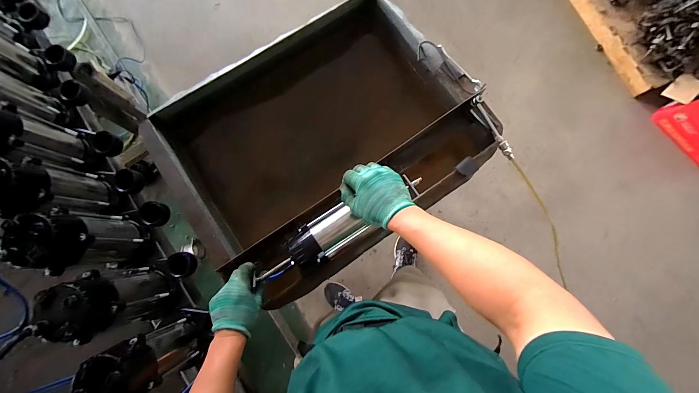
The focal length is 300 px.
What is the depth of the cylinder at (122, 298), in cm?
56.7
